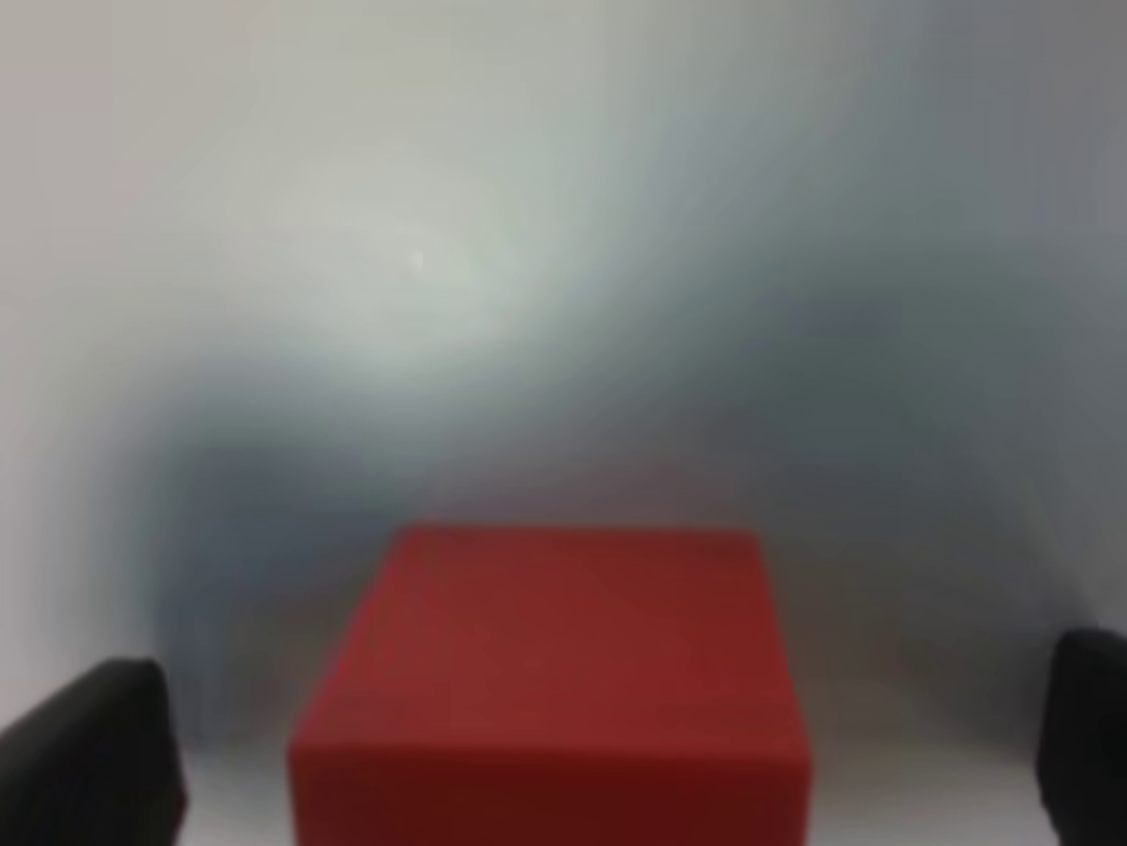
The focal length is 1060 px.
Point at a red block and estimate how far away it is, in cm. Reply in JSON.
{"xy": [534, 686], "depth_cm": 8.9}
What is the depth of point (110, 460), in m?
0.118
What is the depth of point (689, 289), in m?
0.108
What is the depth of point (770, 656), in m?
0.093
